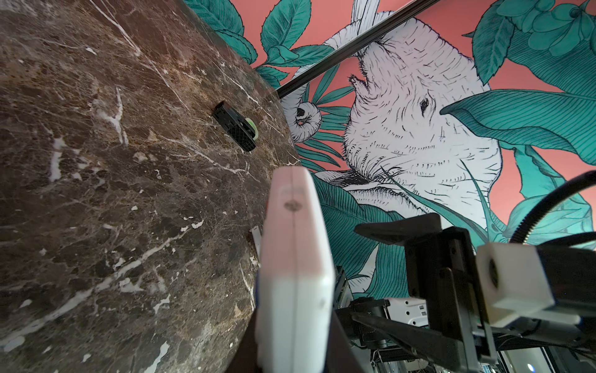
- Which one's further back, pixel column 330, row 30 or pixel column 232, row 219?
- Pixel column 330, row 30
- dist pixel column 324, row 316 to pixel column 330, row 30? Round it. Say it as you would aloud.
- Thirty-four inches
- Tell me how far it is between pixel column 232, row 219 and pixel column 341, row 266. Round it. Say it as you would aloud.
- Twenty-three inches
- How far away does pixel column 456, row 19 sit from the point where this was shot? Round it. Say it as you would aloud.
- Twenty-eight inches
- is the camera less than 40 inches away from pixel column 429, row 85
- Yep
